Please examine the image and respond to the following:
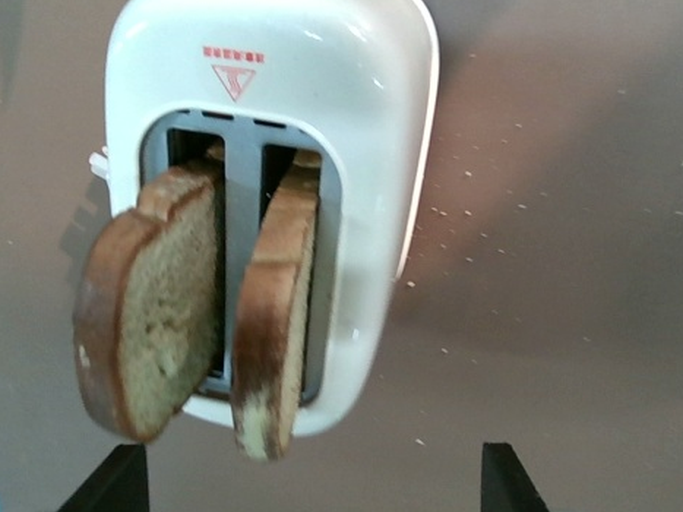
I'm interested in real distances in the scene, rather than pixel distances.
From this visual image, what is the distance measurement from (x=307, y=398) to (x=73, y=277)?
30.1 centimetres

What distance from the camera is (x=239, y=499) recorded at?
58.3 cm

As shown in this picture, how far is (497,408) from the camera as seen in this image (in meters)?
0.465

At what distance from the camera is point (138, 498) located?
0.148 meters

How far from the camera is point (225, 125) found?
22.9 centimetres

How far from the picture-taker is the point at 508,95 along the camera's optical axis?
352mm

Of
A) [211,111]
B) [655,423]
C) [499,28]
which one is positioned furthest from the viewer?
[655,423]

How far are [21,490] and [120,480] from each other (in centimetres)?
64.2

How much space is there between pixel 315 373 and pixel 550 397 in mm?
254

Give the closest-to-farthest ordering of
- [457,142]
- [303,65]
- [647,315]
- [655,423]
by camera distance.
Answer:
[303,65], [457,142], [647,315], [655,423]

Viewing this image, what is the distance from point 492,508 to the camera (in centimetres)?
14.3

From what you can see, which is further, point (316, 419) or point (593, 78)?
point (593, 78)

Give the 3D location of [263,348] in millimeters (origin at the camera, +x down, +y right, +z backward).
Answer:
(31, -26, -195)

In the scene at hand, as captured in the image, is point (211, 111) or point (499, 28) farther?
point (499, 28)

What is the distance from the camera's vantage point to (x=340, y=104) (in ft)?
0.695

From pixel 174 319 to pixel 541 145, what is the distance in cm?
25.4

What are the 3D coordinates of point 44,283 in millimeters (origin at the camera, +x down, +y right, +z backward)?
(24, -261, -501)

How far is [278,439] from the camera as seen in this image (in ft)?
0.735

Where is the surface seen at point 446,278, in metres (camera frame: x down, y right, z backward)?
(0.017, 0.078, -0.420)

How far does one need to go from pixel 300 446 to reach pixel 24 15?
41.4 centimetres

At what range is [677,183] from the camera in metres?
0.355

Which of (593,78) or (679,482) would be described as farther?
(679,482)

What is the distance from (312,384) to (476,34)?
0.747 feet
